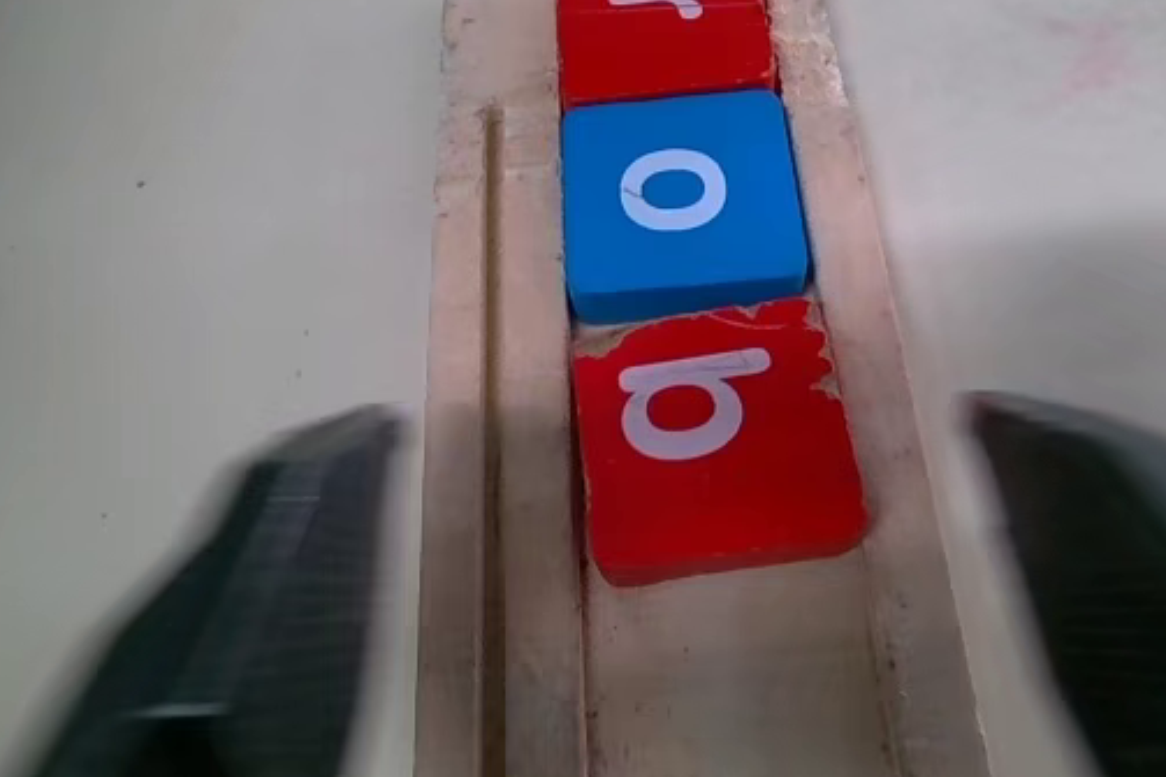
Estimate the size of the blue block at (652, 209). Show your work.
True size ≈ 3.2 cm
Endpoints: (564, 219), (795, 193)
Size in the image = √((795 − 564)² + (219 − 193)²) = 232 px
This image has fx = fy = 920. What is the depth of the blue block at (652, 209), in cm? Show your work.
Depth = focal length × true size / size in the image = 920 × 3.2 / 232 = 12.7 cm
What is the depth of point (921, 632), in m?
0.105
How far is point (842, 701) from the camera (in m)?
0.103
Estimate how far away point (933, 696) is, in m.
0.102
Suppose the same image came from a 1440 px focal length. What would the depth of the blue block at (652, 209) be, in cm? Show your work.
Depth = focal length × true size / size in the image = 1440 × 3.2 / 232 = 19.9 cm
